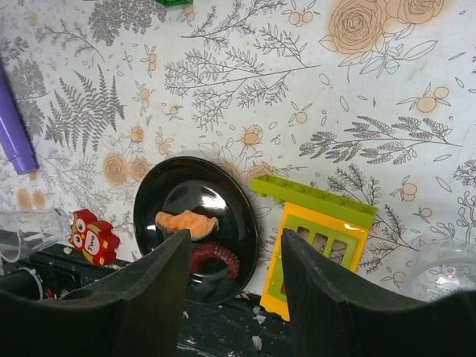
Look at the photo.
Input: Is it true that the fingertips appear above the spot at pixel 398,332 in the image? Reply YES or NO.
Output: YES
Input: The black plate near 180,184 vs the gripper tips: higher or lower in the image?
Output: higher
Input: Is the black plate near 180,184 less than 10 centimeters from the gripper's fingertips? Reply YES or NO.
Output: NO
